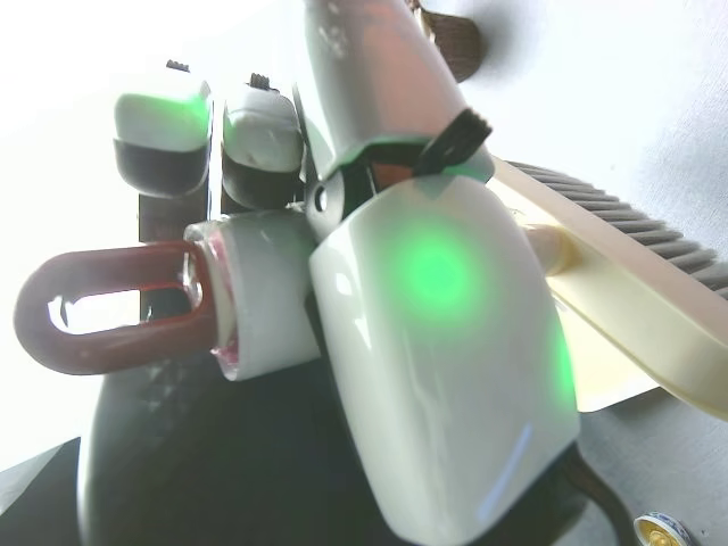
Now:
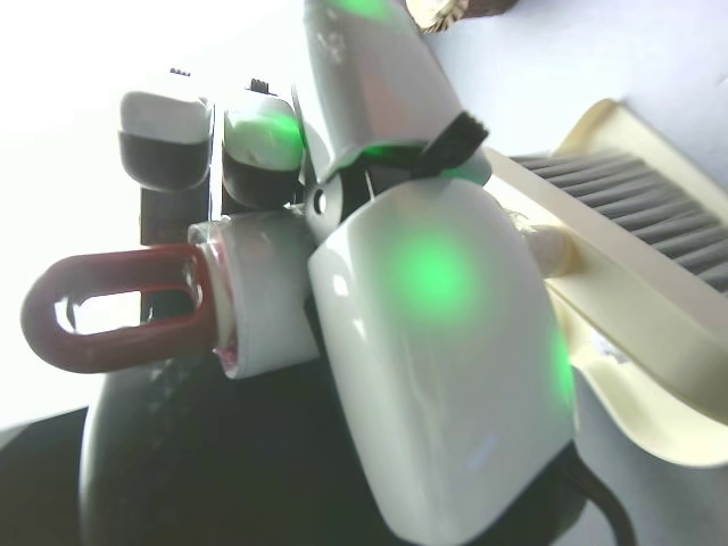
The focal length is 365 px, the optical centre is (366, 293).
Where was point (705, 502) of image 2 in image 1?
[617, 437]
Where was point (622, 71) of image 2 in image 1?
[558, 151]
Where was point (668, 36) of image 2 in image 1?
[588, 136]
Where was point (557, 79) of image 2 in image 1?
[513, 145]
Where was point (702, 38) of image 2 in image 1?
[609, 143]
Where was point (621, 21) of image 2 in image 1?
[558, 116]
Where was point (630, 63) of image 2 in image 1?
[564, 147]
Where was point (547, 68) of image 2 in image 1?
[505, 135]
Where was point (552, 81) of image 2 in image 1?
[508, 145]
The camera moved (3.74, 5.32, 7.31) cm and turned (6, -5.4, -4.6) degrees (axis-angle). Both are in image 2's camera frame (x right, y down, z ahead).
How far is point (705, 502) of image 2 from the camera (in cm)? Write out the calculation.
In image 1: (617, 437)
Lens distortion: too large to triangulate
Depth by eye ≈ 19.5 cm
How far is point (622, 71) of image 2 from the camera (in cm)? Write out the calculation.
In image 1: (558, 151)
Lens distortion: too large to triangulate
Depth by eye ≈ 18.1 cm
